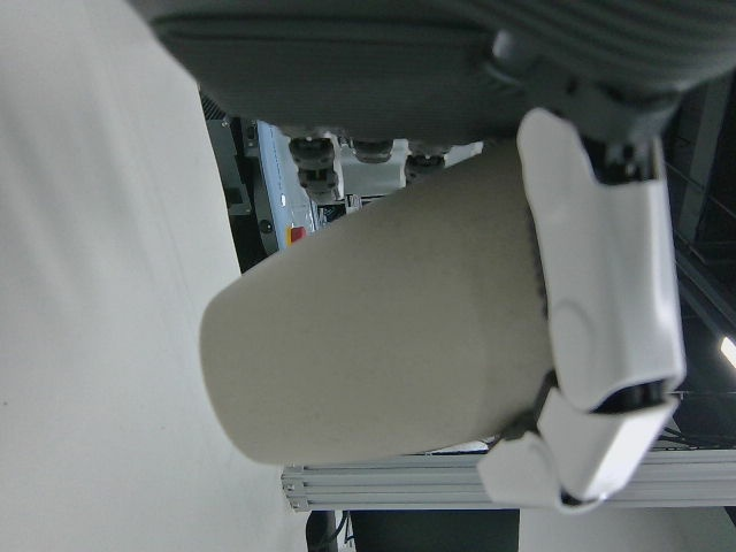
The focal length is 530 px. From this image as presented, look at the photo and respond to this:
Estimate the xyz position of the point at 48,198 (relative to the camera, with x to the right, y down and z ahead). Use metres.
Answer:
(-0.160, -0.038, 0.264)

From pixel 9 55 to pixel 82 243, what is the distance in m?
0.096

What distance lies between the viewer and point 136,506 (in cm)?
32.9

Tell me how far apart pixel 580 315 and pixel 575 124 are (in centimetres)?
2.8

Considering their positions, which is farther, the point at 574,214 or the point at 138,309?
the point at 138,309

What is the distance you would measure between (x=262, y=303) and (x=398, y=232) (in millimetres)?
37

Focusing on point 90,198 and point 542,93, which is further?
point 90,198

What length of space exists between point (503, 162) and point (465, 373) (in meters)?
0.043

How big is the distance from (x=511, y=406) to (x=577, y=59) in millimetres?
68

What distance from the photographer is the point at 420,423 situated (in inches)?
4.41

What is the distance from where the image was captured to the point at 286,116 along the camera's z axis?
9.3cm

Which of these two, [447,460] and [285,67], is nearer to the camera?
[285,67]

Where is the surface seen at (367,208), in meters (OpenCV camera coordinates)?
(-0.001, -0.015, 0.123)

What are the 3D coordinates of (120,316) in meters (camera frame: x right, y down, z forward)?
(-0.151, 0.026, 0.321)

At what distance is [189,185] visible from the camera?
0.423 meters

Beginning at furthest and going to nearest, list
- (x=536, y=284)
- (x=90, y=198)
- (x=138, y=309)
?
(x=138, y=309)
(x=90, y=198)
(x=536, y=284)

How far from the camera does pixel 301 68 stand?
0.080 meters

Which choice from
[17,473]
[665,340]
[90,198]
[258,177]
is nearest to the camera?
[665,340]

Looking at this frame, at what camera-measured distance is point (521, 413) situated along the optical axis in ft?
0.352

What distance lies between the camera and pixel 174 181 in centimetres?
39.9

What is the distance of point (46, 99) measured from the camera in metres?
0.266

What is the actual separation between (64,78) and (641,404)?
309mm

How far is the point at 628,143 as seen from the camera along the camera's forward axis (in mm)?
71
